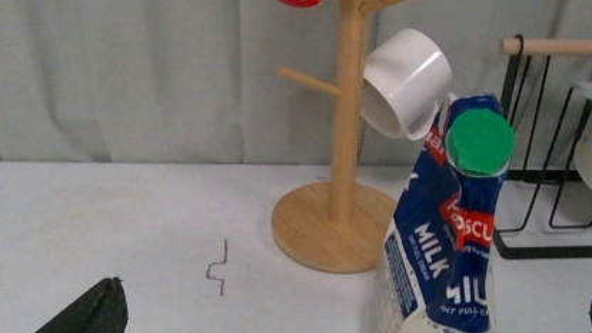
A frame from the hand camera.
> Is the milk seen at (x=439, y=286) at a distance of less than 40 cm from the tips of the gripper fingers?
yes
